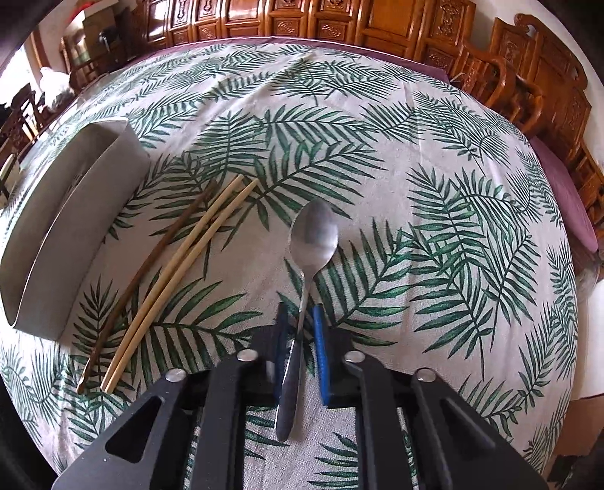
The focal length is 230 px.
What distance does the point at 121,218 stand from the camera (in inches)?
6.15

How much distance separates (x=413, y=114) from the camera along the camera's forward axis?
0.229 metres

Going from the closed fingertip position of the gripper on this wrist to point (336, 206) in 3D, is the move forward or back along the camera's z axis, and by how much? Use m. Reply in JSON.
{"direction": "forward", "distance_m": 0.033}

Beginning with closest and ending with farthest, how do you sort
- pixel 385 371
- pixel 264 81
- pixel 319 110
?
pixel 385 371 < pixel 319 110 < pixel 264 81

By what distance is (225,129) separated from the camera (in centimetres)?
19.9

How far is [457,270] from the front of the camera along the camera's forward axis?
0.473 feet

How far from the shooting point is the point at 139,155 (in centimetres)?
15.7

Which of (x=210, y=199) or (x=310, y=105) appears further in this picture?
(x=310, y=105)

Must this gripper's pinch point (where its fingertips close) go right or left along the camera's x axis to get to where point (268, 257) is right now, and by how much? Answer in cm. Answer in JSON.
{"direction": "left", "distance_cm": 2.1}

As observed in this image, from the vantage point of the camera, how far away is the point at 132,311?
0.411 feet

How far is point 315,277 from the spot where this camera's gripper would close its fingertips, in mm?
26

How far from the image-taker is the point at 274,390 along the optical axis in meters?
0.068

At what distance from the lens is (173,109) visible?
0.226 m

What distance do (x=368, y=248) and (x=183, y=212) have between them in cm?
13.3

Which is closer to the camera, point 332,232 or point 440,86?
point 332,232

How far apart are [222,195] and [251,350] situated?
11.7 centimetres

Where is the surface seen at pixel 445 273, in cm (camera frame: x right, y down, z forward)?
(10.3, 1.3, 14.3)

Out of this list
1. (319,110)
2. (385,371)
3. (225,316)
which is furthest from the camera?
(319,110)

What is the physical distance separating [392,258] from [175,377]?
0.455ft

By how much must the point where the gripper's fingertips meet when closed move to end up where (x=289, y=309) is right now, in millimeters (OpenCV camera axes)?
(-8, -5, 3)

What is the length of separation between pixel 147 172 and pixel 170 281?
0.403 feet

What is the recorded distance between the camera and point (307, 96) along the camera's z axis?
229mm

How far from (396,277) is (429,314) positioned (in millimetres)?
34

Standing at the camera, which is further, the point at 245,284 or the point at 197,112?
the point at 197,112

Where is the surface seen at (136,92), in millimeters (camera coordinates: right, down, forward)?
(-312, -308, 276)

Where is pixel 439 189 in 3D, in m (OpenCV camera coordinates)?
(0.123, -0.058, 0.175)

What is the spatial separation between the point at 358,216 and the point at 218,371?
13.1 centimetres
